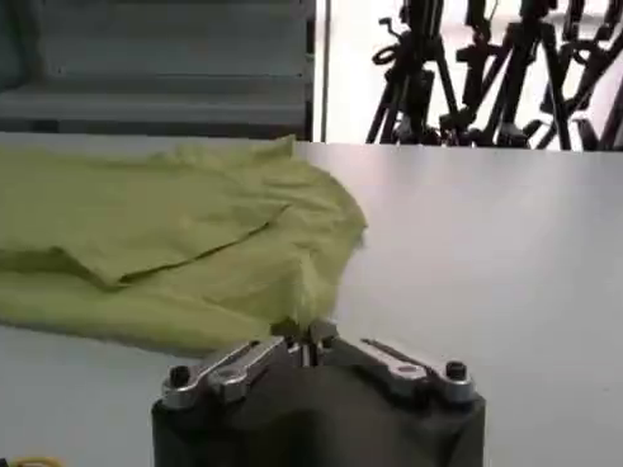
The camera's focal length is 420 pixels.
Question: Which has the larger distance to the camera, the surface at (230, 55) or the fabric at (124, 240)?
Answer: the surface at (230, 55)

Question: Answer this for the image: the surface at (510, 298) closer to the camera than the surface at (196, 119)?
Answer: yes

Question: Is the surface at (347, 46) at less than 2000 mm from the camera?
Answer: yes

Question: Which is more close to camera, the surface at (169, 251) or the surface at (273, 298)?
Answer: the surface at (273, 298)

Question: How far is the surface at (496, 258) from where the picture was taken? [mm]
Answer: roughly 313 mm

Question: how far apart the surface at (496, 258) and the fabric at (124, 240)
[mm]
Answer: roughly 283 mm

